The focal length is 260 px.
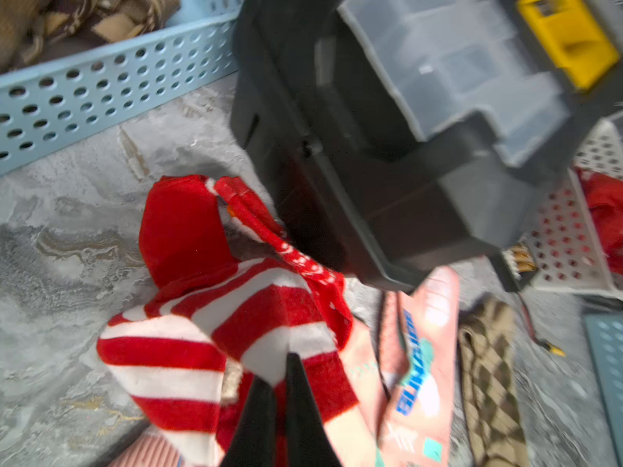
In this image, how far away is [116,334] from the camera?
14.8cm

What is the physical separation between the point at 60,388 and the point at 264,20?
260 mm

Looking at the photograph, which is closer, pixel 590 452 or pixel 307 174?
pixel 307 174

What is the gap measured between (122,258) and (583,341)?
0.635 metres

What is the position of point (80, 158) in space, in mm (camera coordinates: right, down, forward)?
(-189, -57, 191)

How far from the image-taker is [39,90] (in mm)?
133

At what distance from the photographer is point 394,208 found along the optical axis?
0.145 meters

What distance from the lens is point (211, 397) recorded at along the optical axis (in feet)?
0.458

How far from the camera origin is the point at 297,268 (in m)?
0.198

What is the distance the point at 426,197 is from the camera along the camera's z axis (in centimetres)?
13.1

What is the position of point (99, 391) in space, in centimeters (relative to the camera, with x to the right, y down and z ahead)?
(-14.8, 10.3, 17.0)

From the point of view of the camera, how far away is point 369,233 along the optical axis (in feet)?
0.540

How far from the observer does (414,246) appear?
147mm

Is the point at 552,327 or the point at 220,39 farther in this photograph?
the point at 552,327

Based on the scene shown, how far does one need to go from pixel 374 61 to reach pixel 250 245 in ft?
0.564

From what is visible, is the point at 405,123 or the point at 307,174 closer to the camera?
the point at 405,123

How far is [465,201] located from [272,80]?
12.6cm

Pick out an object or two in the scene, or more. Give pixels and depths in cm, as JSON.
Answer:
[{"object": "red-and-white striped sock", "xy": [173, 347], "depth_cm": 14.6}]
